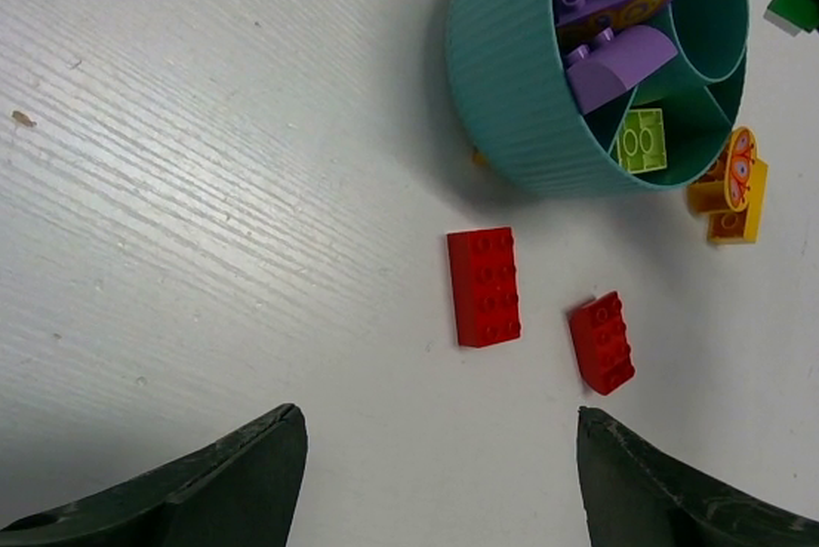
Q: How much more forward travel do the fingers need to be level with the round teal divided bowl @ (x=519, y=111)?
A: 17 centimeters
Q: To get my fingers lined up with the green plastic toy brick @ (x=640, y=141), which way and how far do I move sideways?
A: Right: 10 centimeters
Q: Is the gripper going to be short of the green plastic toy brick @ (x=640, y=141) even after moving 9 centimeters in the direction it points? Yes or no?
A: Yes
